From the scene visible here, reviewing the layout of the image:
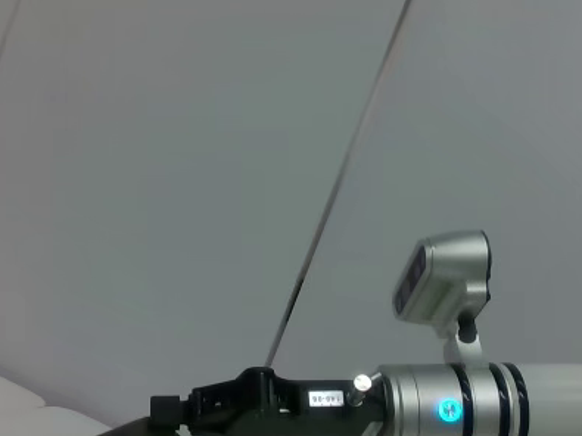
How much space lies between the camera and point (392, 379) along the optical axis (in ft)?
1.732

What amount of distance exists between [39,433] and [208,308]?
196 millimetres

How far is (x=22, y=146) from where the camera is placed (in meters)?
0.910

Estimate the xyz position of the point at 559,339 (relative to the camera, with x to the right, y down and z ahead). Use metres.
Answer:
(0.224, 0.103, 0.770)

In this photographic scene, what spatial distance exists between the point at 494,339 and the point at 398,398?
287 mm

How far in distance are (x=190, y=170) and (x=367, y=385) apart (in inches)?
15.41

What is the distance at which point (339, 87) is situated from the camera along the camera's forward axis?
0.836 meters

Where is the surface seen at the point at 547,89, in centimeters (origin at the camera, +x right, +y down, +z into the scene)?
(21.7, -10.9, 79.3)

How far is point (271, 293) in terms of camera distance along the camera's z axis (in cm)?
83.5

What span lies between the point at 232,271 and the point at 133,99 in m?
0.199

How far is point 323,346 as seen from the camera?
0.819m

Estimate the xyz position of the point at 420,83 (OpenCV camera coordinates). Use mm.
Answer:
(114, -119, 819)

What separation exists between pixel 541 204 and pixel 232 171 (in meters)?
0.279

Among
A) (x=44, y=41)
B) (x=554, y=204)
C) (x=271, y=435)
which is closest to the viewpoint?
(x=271, y=435)

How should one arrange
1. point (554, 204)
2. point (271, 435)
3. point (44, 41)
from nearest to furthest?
point (271, 435) → point (554, 204) → point (44, 41)

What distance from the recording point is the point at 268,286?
0.837 meters

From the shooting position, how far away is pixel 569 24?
79.3 centimetres

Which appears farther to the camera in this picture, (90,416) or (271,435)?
(90,416)

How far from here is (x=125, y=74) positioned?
889 mm

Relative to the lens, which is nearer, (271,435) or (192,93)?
(271,435)

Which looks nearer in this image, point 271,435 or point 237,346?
point 271,435

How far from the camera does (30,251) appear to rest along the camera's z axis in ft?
2.950

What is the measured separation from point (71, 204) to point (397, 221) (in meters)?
0.325
